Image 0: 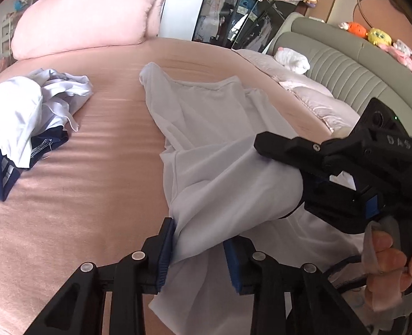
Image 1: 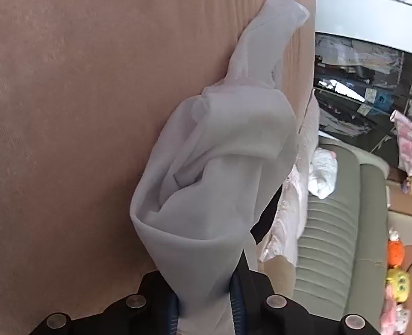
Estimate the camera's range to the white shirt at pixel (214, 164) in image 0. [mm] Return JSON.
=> {"value_mm": 124}
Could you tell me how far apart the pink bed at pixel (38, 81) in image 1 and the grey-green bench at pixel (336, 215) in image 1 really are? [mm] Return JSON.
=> {"value_mm": 1373}
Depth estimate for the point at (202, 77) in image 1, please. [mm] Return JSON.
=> {"value_mm": 167}
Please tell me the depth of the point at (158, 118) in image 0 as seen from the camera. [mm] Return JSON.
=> {"value_mm": 236}
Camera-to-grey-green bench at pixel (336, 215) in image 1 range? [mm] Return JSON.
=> {"value_mm": 1208}
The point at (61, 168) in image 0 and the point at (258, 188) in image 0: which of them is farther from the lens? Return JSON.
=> {"value": "point at (61, 168) in image 0"}
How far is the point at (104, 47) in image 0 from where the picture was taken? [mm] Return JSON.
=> {"value_mm": 557}
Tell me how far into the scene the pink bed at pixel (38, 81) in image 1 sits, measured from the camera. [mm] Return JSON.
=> {"value_mm": 66}
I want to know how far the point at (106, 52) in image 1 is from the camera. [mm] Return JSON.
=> {"value_mm": 89}
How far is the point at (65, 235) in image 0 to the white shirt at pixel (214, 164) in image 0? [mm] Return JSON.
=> {"value_mm": 141}
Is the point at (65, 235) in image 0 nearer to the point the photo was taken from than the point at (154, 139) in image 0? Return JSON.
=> {"value": true}
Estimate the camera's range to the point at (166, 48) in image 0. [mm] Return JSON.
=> {"value_mm": 657}
